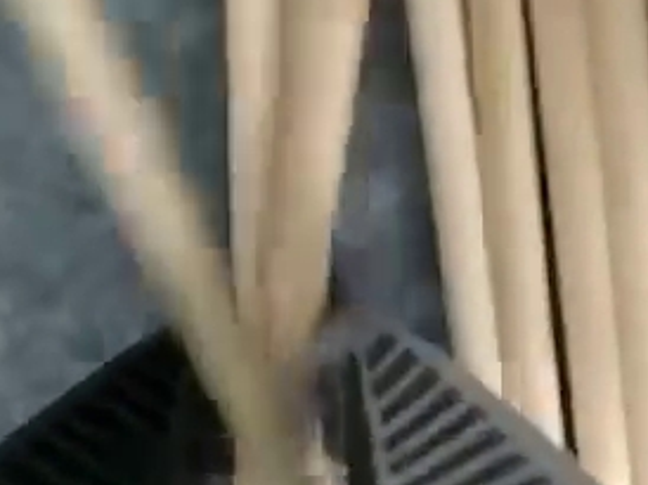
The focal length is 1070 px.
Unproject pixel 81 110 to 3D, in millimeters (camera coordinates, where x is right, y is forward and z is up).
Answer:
(-25, 108, 13)

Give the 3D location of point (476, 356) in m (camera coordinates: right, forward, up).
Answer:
(0.016, 0.116, -0.012)

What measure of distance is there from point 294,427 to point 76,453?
0.081 ft

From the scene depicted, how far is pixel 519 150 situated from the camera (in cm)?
10.9

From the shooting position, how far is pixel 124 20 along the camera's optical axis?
10.4 cm

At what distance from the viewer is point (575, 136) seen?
0.352 feet

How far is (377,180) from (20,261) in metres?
0.04

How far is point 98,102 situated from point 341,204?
2.7 cm

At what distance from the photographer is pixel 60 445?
10.2cm

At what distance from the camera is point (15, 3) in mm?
104

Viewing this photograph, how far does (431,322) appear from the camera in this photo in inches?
4.58

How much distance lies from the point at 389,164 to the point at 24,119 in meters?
0.04

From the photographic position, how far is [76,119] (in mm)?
108

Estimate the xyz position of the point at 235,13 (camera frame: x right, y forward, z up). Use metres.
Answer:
(-0.009, 0.103, 0.022)

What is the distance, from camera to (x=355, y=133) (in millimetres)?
109

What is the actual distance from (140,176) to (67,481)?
0.03 m

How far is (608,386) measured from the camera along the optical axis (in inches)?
4.58

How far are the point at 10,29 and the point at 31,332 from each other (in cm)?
3.3
